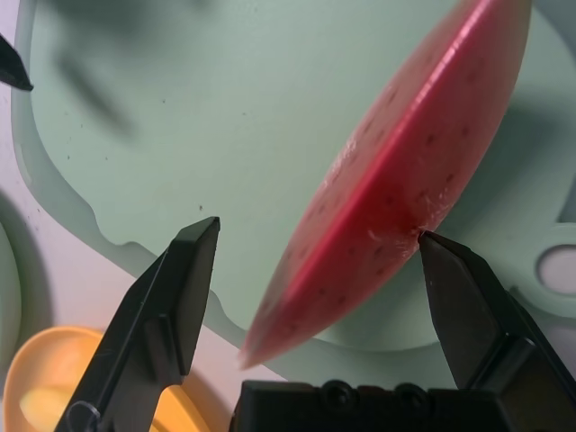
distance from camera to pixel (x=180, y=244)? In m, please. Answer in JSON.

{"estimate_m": 0.101}

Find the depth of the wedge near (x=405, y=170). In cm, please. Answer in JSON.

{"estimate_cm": 9.7}

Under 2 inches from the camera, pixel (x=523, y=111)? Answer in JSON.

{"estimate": false}

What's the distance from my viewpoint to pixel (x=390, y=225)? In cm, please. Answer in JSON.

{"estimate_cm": 11.0}

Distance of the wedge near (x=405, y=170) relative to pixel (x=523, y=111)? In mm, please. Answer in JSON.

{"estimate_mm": 69}

